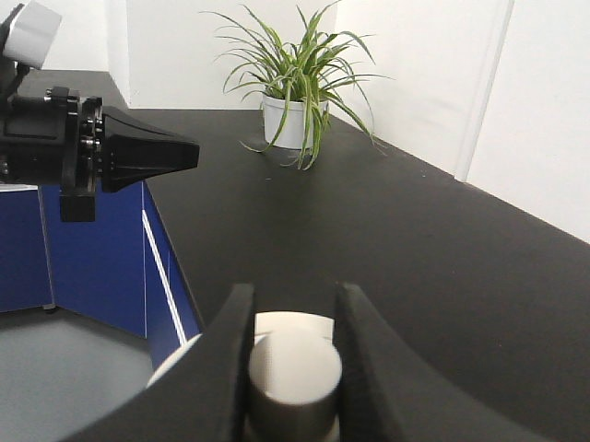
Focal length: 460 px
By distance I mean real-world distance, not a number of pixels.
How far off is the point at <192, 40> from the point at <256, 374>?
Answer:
roughly 1.5 m
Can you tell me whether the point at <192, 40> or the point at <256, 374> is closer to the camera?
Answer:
the point at <256, 374>
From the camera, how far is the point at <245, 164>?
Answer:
roughly 1.1 m
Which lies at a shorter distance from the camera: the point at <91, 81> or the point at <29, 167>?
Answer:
the point at <29, 167>
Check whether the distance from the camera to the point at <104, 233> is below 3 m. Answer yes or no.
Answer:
yes
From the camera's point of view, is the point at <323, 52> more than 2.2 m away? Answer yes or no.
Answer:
no
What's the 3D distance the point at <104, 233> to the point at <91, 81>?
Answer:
roughly 0.7 m
